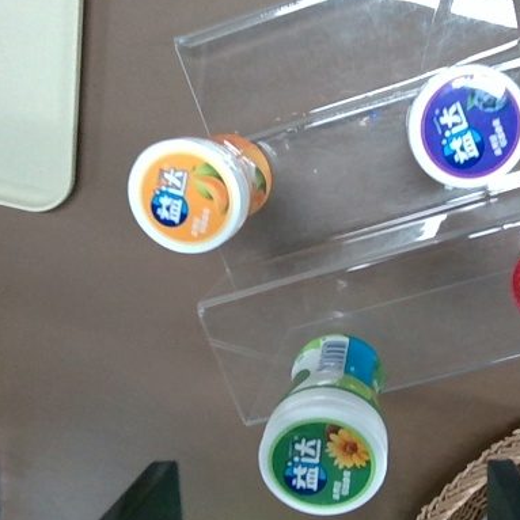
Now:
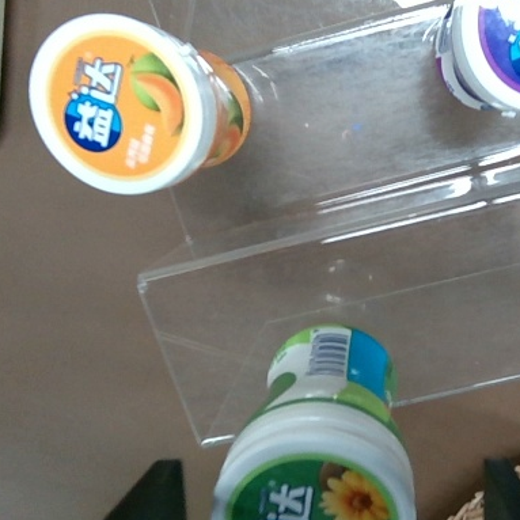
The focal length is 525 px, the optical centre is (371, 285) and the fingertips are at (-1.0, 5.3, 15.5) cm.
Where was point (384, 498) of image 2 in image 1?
[365, 446]
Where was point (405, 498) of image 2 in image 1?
[380, 446]
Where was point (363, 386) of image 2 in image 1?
[355, 377]
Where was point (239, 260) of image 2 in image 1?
[268, 290]
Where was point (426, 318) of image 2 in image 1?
[404, 326]
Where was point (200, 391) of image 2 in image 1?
[243, 385]
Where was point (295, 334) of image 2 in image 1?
[309, 342]
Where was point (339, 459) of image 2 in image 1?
[336, 422]
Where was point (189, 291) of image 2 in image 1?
[234, 313]
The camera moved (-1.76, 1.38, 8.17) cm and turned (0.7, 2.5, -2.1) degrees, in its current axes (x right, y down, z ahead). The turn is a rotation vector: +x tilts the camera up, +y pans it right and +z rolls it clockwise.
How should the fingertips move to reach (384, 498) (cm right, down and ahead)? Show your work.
Match in image 1: (365, 446)
Lens distortion: small
Without the rotation = (365, 446) rotated by (-0.7, -2.5, 2.1) degrees = (336, 453)
Parallax in x = 336 − 384 = -48 px
Pixels from centre = 336 − 371 = -35 px
Depth = (focal length × move right − pixels from centre × move ahead) / parallax = (525 × (-1.76) − (-35) × 8.17) / (-48) = (-924 − (-285.95)) / (-48) = -638.05 / (-48) = 13.3 cm
Right of the camera = (x − centre x) × depth / focal length = (384 − 371) × 13.3 / 525 = 0.3 cm
Down from the camera = (y − centre y) × depth / focal length = (498 − 285) × 13.3 / 525 = 5.4 cm
Offset = (right, down, depth) − fingertips = (0.3, 5.4, 13.3) − (-1.0, 5.3, 15.5) = (1.3, 0.1, -2.2) cm
Between the fingers? yes
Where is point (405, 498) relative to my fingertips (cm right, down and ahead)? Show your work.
Match in image 1: (380, 446)
Lens distortion: small
Without the rotation = (380, 446) rotated by (-0.7, -2.5, 2.1) degrees = (351, 453)
Parallax in x = 351 − 405 = -54 px
Pixels from centre = 351 − 371 = -20 px
Depth = (focal length × move right − pixels from centre × move ahead) / parallax = (525 × (-1.76) − (-20) × 8.17) / (-54) = (-924 − (-163.4)) / (-54) = -760.6 / (-54) = 14.1 cm
Right of the camera = (x − centre x) × depth / focal length = (405 − 371) × 14.1 / 525 = 0.9 cm
Down from the camera = (y − centre y) × depth / focal length = (498 − 285) × 14.1 / 525 = 5.7 cm
Offset = (right, down, depth) − fingertips = (0.9, 5.7, 14.1) − (-1.0, 5.3, 15.5) = (1.9, 0.4, -1.4) cm
Between the fingers? yes
